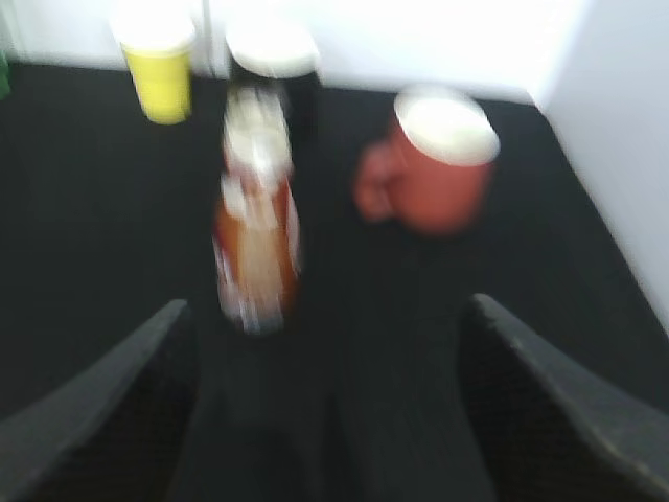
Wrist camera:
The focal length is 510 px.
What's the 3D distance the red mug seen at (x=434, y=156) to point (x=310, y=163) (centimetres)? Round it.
13
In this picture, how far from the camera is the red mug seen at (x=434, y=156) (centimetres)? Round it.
37
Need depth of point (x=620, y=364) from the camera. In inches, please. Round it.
14
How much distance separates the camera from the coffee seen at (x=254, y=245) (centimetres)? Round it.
29
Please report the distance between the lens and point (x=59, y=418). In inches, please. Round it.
3
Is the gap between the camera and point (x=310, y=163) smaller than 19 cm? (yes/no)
no
